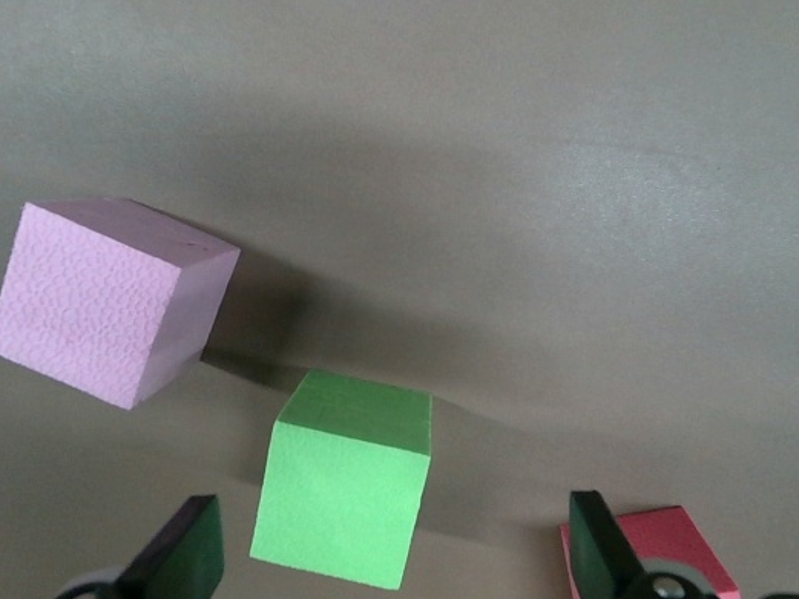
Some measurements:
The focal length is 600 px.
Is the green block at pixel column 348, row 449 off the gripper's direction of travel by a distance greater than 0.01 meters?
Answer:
yes
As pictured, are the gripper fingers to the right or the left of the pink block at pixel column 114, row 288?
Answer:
right
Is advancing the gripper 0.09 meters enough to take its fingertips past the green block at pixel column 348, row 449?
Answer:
yes
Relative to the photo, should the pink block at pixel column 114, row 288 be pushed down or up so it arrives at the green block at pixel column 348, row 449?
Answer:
down
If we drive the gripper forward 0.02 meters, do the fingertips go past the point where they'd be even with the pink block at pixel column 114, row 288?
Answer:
no
